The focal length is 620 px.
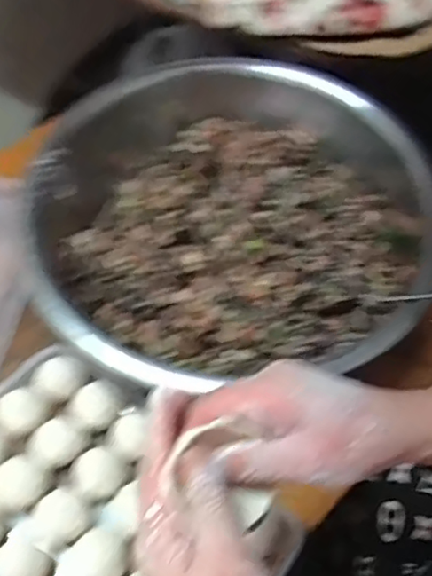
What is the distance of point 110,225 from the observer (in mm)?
633

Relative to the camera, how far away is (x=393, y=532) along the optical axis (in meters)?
0.569

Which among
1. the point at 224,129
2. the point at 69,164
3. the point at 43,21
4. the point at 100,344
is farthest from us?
the point at 43,21

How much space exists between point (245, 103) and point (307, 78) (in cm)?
7.7

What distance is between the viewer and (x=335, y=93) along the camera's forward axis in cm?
66.8

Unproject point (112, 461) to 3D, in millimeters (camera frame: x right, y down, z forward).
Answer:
(-92, 155, 544)

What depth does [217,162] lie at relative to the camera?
2.197 ft

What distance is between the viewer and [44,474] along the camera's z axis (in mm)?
552

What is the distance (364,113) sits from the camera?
0.659 m

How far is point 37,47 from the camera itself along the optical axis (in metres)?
1.506

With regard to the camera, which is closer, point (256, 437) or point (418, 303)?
point (256, 437)

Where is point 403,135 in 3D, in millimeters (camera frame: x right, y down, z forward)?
(190, -153, 631)

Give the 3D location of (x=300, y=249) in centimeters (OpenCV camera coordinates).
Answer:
(7.8, -3.5, 57.3)

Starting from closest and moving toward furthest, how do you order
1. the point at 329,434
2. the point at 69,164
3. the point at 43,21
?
the point at 329,434 → the point at 69,164 → the point at 43,21

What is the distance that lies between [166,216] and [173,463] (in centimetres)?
35.2

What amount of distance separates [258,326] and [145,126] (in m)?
0.309

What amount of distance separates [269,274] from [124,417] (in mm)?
187

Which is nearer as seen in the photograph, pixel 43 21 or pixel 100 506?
pixel 100 506

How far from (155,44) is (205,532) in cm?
131.3

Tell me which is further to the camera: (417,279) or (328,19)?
(328,19)

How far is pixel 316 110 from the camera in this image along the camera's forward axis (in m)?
0.693

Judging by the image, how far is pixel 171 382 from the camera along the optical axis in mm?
483

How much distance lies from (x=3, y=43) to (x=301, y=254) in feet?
3.942
